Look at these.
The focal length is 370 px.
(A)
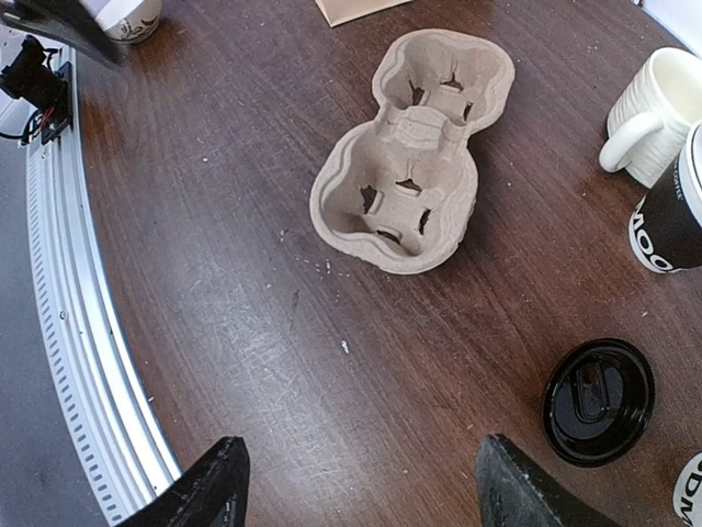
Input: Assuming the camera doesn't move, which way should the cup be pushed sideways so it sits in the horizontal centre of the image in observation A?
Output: Left.
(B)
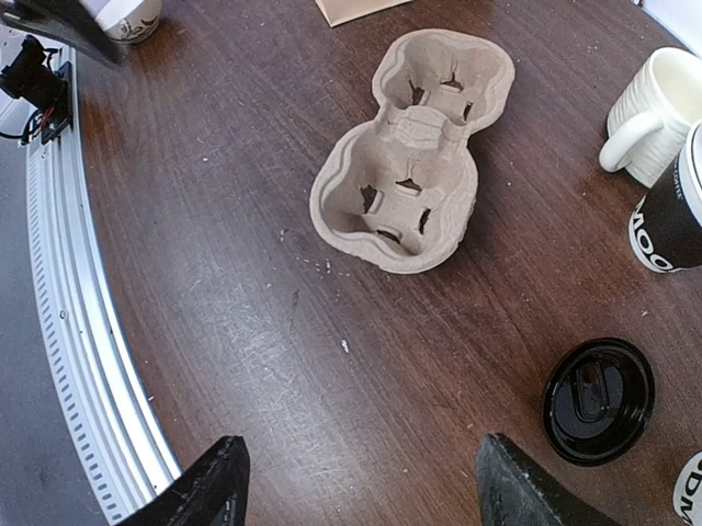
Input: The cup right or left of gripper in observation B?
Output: Right.
